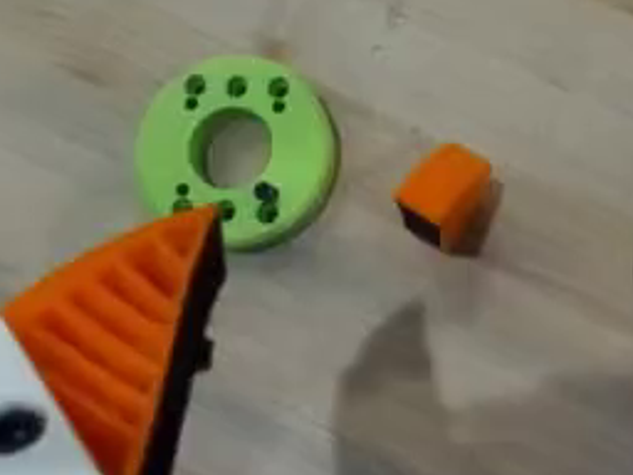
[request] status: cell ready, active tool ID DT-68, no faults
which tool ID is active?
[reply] DT-68
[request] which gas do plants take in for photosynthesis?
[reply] Carbon dioxide
[request] please estimate depth for the green disc at (238, 152)
[reply] 17.0 in
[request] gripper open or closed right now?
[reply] Can't tell for sure, since only one finger is clearly in view.
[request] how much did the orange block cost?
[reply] Can't tell from a photo.
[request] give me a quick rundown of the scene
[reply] A light green ring with small holes in its face lies on a pale wood-look surface, with a small orange block with a dark face to its right. An orange ribbed finger with a black edge comes in from the lower left, attached to a white part. There's a shadow on the surface at the lower right.
